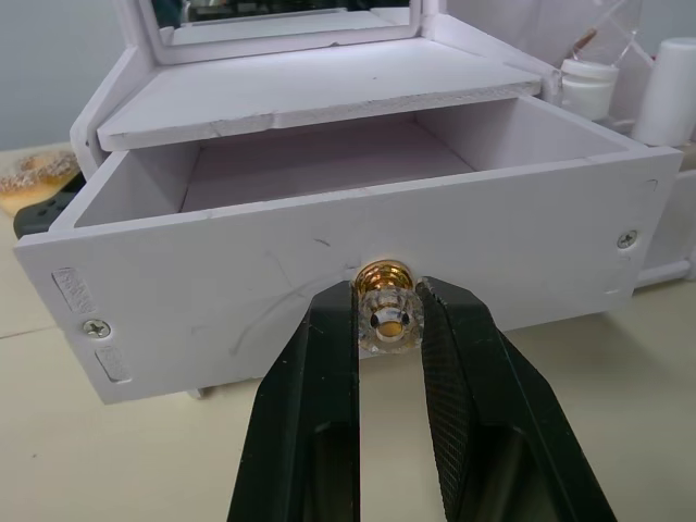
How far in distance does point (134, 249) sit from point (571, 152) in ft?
0.395

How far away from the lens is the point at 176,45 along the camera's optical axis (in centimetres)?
22.8

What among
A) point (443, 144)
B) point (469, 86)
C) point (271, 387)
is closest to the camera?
point (271, 387)

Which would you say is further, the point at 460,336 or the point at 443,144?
the point at 443,144

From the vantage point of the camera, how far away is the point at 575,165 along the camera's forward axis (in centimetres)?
9.6

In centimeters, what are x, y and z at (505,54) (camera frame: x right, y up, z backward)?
(6.6, 8.6, -18.0)

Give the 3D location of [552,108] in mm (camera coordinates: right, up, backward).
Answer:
(69, 51, -143)

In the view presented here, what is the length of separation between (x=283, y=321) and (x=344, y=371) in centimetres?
4.1

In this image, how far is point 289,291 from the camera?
9.8 centimetres

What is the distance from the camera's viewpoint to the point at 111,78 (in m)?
0.162

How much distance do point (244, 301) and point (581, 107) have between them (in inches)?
6.78

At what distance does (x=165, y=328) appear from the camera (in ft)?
0.318

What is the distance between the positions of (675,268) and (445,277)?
205 millimetres

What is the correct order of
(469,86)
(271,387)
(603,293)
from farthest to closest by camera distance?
(469,86), (603,293), (271,387)

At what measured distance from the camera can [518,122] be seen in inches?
6.08

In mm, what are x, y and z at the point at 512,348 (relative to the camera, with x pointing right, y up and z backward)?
(26, -14, -68)

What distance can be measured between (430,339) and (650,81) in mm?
199

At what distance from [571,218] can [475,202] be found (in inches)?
1.07

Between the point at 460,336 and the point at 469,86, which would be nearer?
the point at 460,336

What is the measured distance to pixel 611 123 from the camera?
0.194 m

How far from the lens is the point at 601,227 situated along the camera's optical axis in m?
0.107

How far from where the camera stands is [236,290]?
9.6cm

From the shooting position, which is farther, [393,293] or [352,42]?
[352,42]
